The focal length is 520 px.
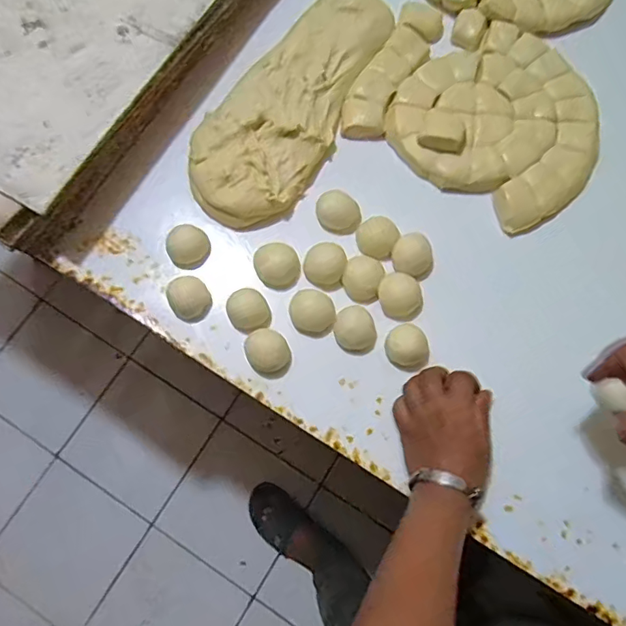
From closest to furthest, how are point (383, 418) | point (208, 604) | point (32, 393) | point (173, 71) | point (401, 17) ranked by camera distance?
point (383, 418), point (173, 71), point (401, 17), point (208, 604), point (32, 393)

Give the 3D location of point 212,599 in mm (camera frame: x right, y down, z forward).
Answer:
(-247, 703, 1265)

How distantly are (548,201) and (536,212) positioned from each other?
2.4 centimetres

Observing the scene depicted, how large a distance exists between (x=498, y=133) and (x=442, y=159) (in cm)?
8.3

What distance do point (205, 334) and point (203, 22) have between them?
38.4cm

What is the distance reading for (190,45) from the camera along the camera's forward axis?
630 mm

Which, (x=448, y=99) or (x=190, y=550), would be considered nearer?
(x=448, y=99)

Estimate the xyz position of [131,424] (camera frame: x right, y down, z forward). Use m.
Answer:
(-0.483, 0.296, 1.372)

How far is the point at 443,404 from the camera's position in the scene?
524 mm

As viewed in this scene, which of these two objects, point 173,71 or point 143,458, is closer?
point 173,71

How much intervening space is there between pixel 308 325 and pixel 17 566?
3.883 ft

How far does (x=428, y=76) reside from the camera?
0.668 meters

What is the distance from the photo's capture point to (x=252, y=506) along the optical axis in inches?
51.30

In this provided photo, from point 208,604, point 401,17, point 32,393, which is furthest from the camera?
point 32,393

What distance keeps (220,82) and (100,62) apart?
16.4 cm

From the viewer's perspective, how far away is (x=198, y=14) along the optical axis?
2.047 feet

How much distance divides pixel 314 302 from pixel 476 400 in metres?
0.204

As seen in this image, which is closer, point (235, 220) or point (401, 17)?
point (235, 220)

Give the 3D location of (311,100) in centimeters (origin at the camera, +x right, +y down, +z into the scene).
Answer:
(-0.2, -26.6, 64.5)

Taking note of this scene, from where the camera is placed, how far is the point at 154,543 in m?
1.290

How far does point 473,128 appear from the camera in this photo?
2.116 ft

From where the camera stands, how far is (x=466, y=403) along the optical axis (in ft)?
1.740

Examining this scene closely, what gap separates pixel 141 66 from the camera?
1.964 ft
